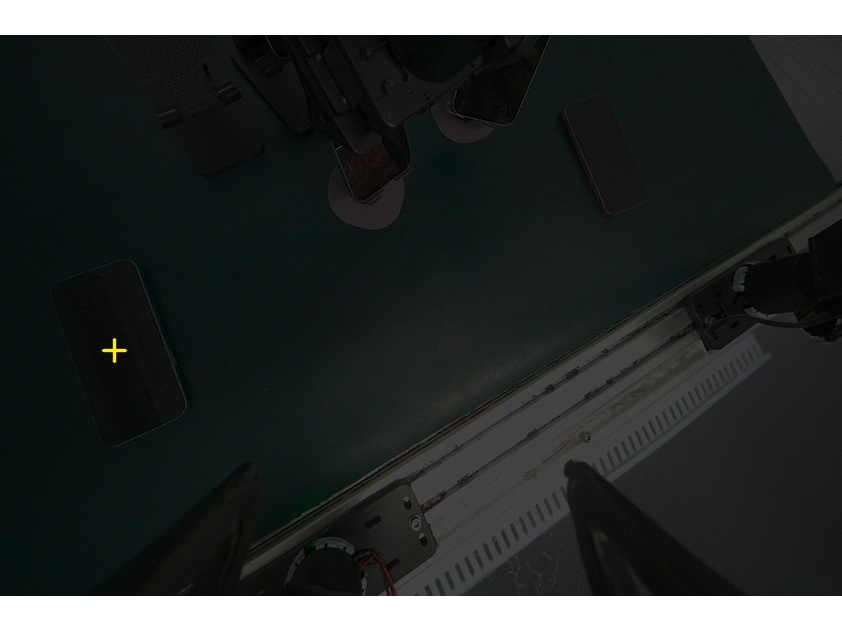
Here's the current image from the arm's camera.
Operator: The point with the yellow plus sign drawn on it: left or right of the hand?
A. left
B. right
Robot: A
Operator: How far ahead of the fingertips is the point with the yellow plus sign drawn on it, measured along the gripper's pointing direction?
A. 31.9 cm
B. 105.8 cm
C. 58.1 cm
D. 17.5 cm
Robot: D
